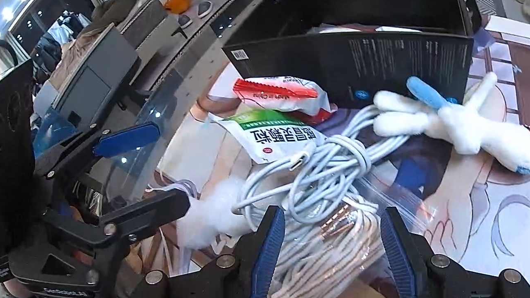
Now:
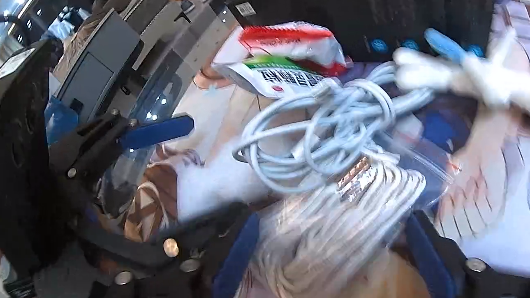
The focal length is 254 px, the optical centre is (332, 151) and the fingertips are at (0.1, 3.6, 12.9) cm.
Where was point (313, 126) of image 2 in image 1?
[296, 186]
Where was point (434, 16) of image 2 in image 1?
[413, 70]
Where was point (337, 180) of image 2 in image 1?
[320, 224]
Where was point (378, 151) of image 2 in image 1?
[358, 200]
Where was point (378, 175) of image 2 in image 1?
[357, 223]
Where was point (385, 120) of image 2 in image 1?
[362, 171]
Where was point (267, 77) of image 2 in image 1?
[258, 138]
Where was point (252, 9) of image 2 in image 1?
[245, 55]
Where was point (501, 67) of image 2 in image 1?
[475, 115]
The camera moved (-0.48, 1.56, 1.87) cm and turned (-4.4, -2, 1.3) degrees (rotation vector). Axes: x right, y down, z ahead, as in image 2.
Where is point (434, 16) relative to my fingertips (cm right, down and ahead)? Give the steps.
Match in image 1: (413, 70)
Lens distortion: too large to triangulate
Estimated depth ~ 12.2 cm
Right of the camera ~ 5.8 cm
Down from the camera ~ -7.8 cm
Offset = (right, down, depth) - fingertips = (5.8, -7.8, 12.2) - (0.1, 3.6, 12.9) = (5.7, -11.4, -0.7) cm
Between the fingers? no
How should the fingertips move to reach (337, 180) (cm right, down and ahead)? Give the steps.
Match in image 1: (320, 224)
Lens distortion: too large to triangulate
Estimated depth ~ 13.8 cm
Right of the camera = (x - centre x) * depth / focal length = (337 - 332) * 13.8 / 254 = 0.3 cm
Down from the camera = (y - centre y) * depth / focal length = (180 - 151) * 13.8 / 254 = 1.6 cm
Offset = (right, down, depth) - fingertips = (0.3, 1.6, 13.8) - (0.1, 3.6, 12.9) = (0.2, -2.0, 0.9) cm
Between the fingers? maybe
